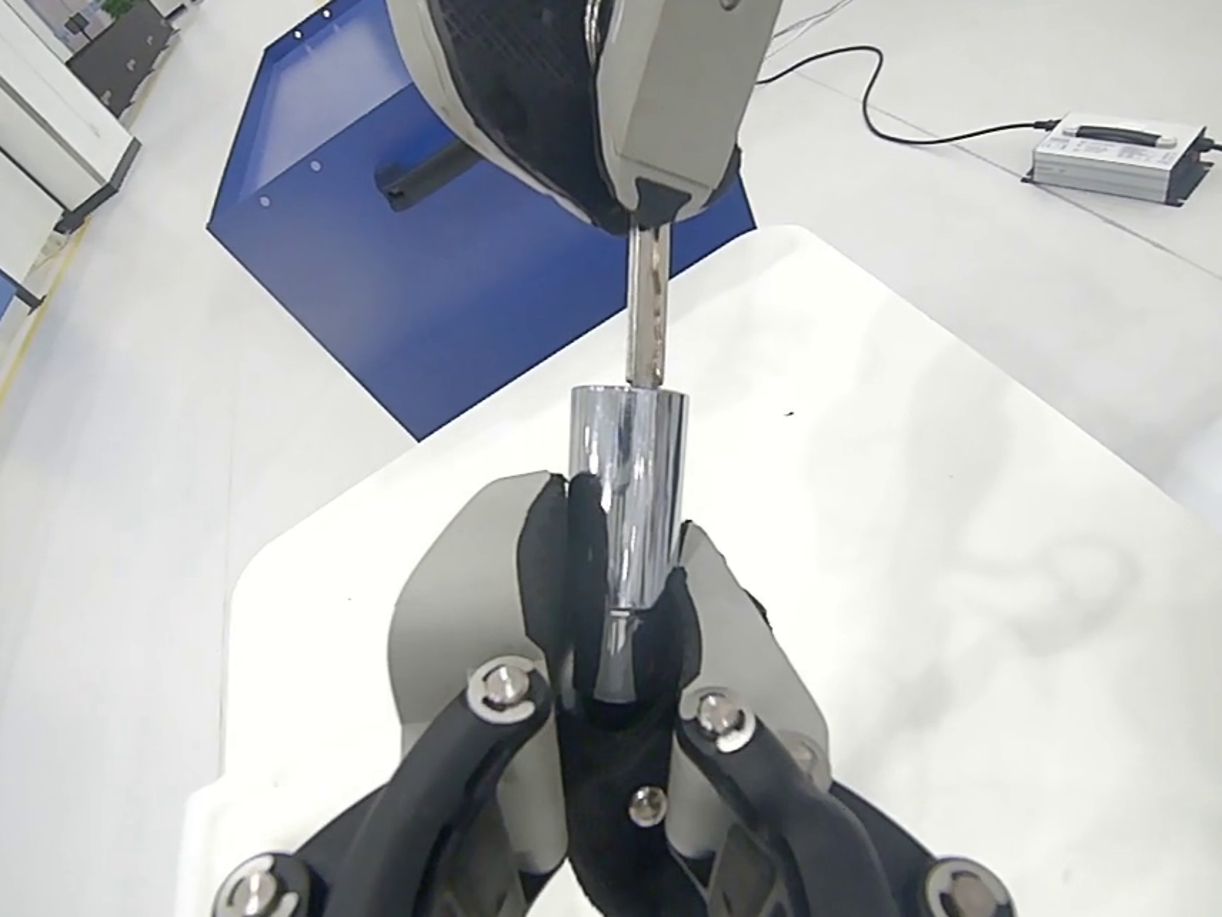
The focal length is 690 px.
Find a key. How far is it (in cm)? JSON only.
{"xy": [648, 317], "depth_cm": 11.0}
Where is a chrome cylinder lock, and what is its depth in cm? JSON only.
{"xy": [633, 469], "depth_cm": 11.5}
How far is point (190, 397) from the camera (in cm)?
240.8
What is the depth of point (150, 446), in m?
2.355
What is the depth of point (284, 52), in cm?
91.1
